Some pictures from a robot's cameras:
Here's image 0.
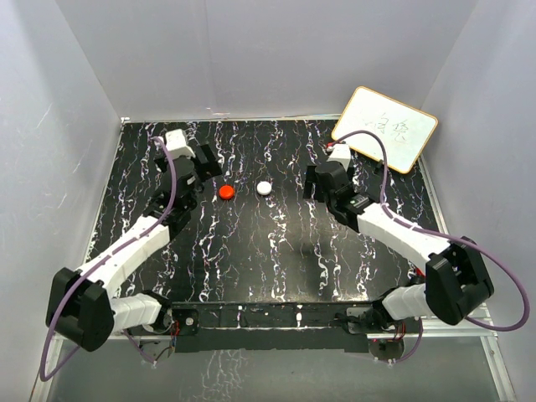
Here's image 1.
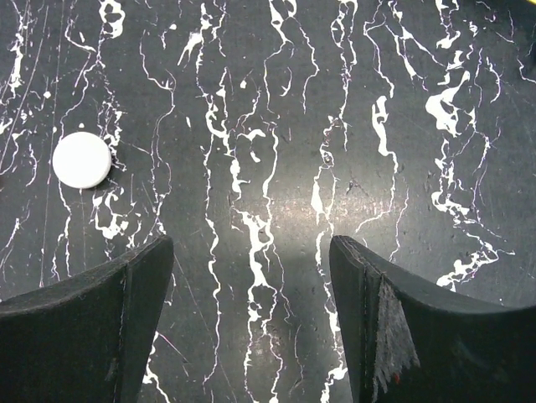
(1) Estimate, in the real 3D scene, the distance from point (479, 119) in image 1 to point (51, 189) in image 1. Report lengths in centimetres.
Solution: 38.2cm
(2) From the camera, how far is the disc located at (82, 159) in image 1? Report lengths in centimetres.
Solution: 28.4cm
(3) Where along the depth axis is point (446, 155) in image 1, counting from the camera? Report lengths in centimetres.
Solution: 27.3cm
